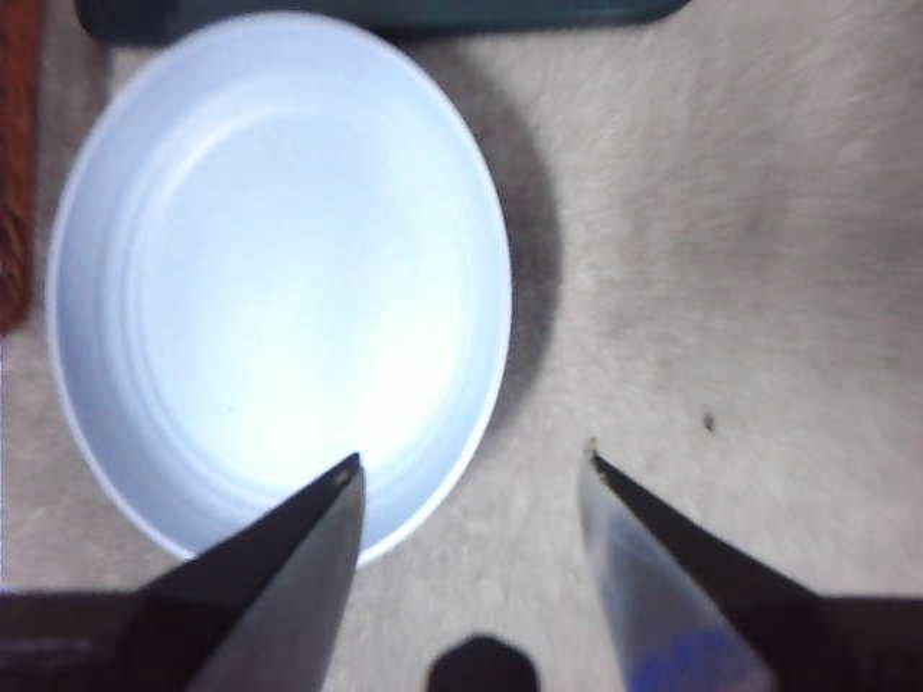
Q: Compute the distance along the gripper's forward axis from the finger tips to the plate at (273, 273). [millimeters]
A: 153
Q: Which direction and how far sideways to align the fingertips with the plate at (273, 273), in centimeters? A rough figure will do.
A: left by 8
